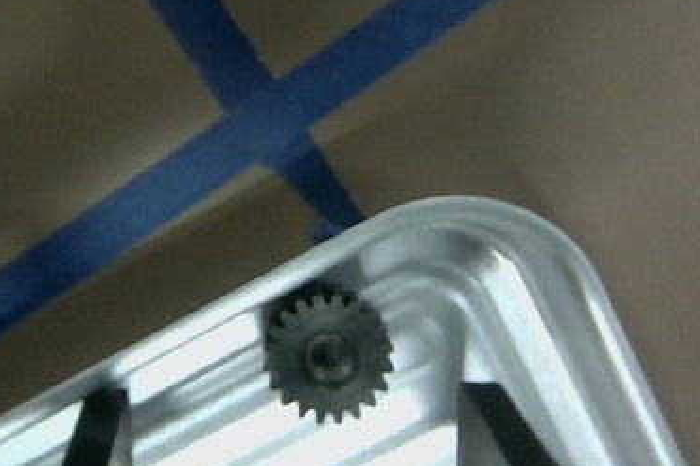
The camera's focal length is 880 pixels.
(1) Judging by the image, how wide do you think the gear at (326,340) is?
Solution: Around 0.021 meters, I'd say.
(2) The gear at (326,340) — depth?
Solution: 0.150 meters from the camera.
